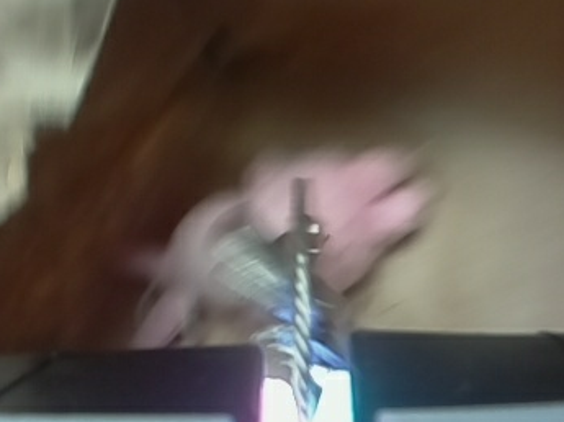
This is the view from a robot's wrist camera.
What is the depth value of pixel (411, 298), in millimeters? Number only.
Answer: 183
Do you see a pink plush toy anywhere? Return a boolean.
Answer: True
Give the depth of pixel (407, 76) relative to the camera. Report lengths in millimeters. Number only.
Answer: 193
